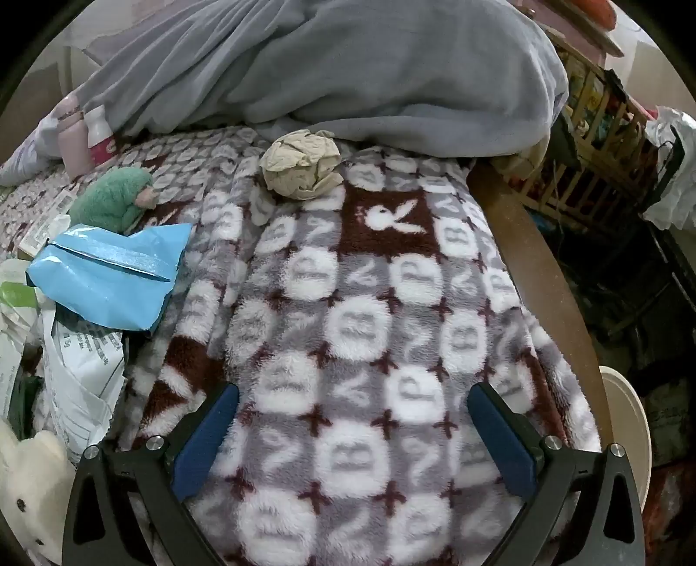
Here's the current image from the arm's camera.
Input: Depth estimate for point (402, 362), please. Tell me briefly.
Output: Maybe 0.099 m.
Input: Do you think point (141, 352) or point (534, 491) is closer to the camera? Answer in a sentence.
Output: The closer one is point (534, 491).
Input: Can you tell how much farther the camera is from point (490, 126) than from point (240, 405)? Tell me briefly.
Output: Estimated 0.028 m.
